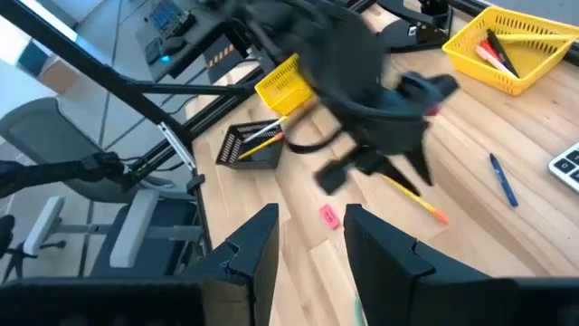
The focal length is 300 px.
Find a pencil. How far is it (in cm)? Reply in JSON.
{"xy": [435, 212], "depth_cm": 45.3}
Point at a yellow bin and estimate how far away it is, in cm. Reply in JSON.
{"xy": [292, 93], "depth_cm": 68.6}
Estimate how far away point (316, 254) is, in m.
0.52
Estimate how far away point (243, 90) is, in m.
0.82
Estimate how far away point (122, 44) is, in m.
4.42
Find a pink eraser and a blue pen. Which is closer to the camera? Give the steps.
Pink eraser: pixel (328, 215), depth ≈ 53.9 cm
Blue pen: pixel (498, 167), depth ≈ 43.9 cm
Depths: 43.9 < 53.9
Answer: blue pen
